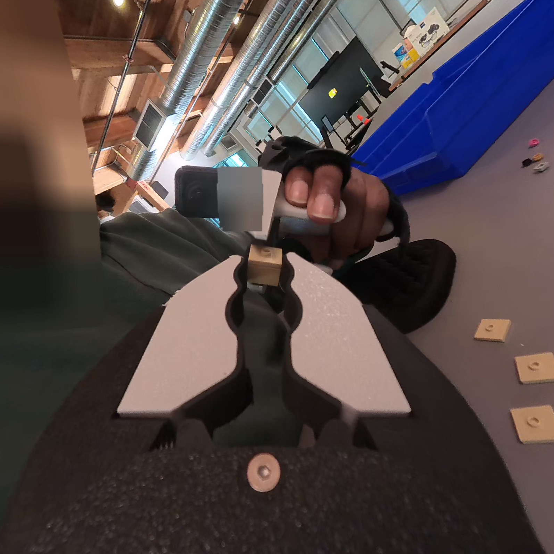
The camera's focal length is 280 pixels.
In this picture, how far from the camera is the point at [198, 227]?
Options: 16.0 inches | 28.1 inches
16.0 inches
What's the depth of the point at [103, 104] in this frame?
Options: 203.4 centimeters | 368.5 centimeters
368.5 centimeters
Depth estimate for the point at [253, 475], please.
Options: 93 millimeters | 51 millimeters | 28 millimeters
51 millimeters
